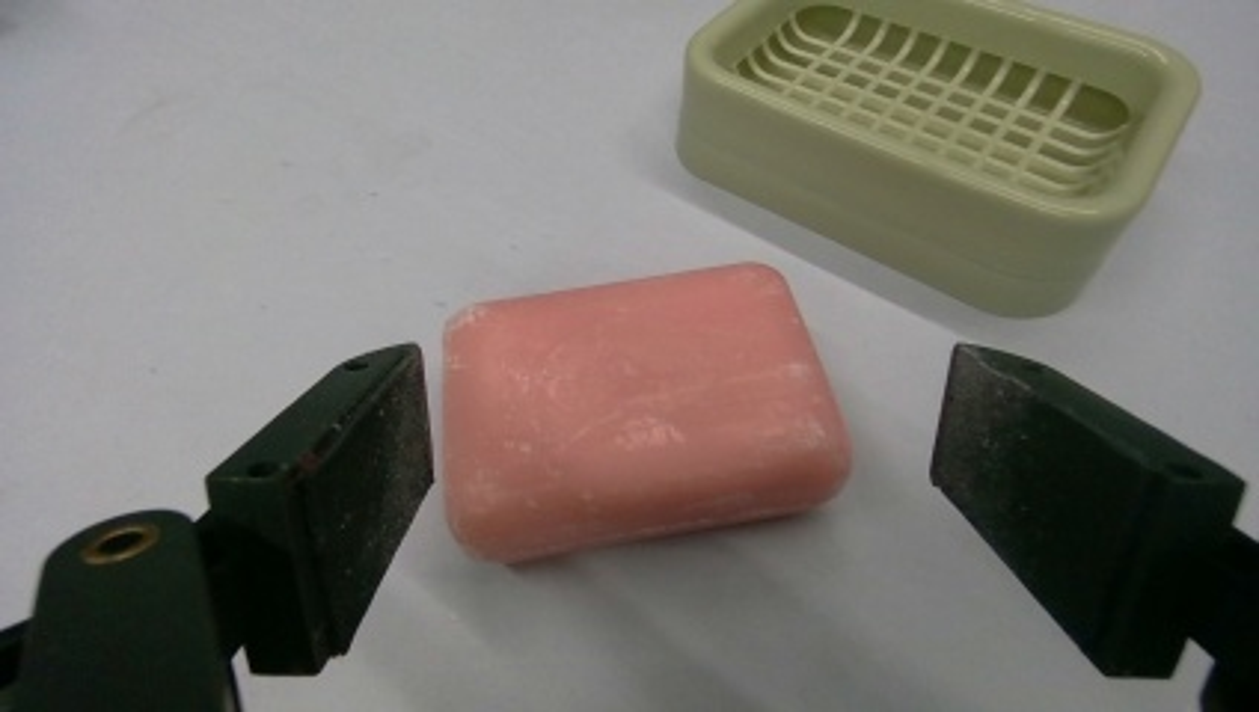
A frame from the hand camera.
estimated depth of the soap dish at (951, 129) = 183 millimeters.
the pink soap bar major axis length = 74 millimeters.
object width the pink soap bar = 52 millimeters.
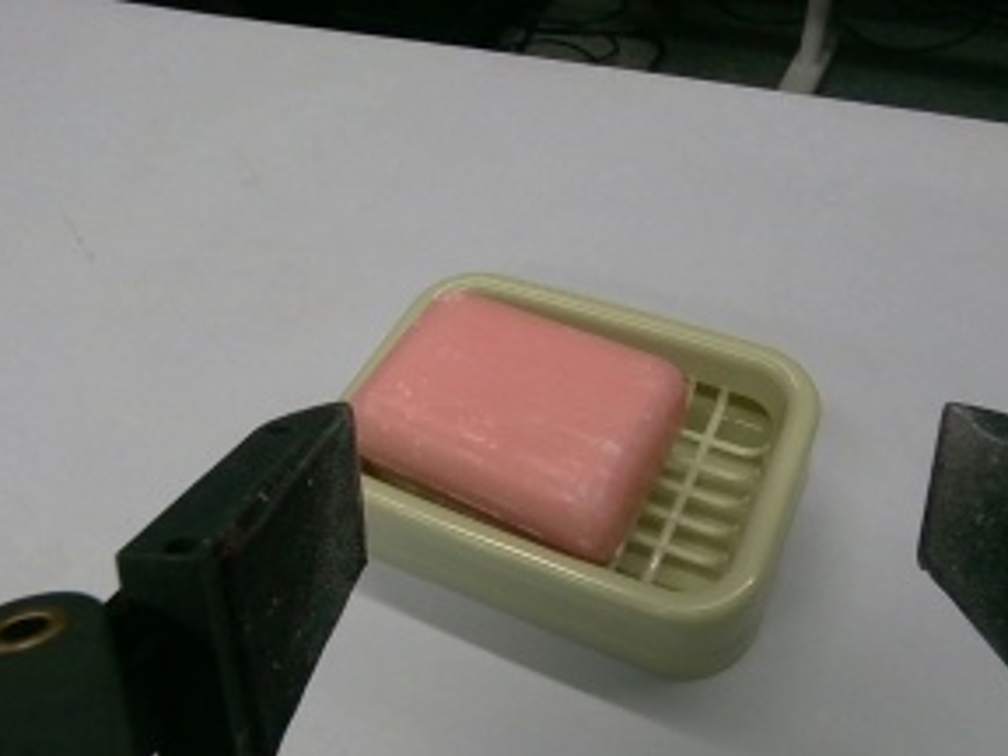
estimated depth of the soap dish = 167 millimeters.
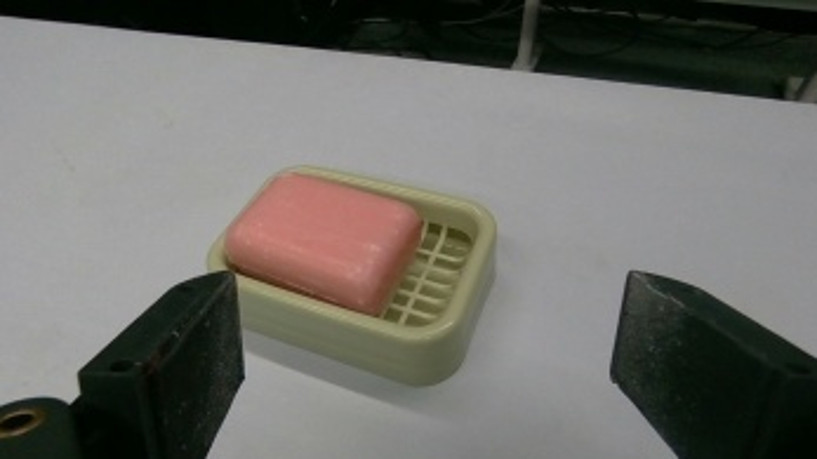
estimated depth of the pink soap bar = 218 millimeters.
